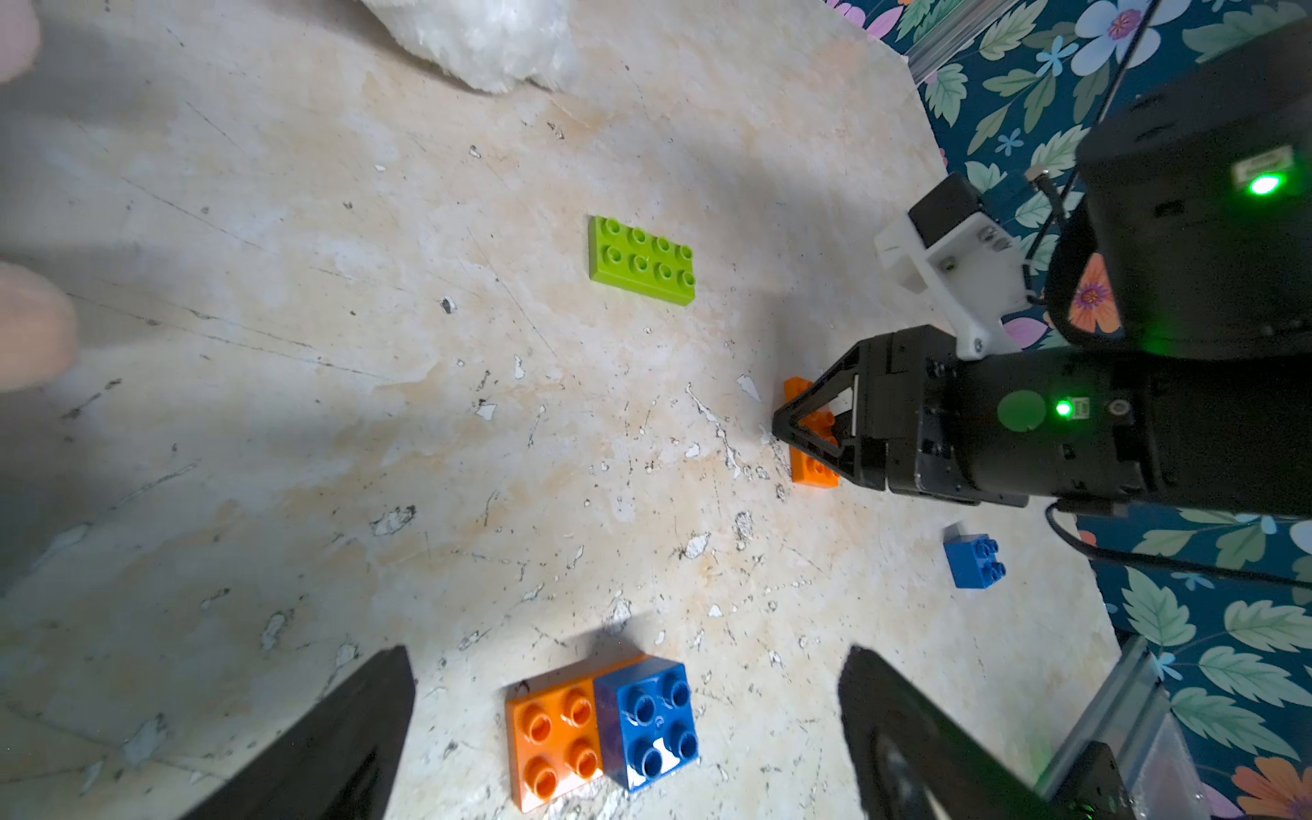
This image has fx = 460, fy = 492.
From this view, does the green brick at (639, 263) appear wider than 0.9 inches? yes
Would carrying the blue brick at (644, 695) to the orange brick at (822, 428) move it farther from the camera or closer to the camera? farther
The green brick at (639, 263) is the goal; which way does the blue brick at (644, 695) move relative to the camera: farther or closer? farther
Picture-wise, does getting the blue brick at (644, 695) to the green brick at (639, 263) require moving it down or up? up
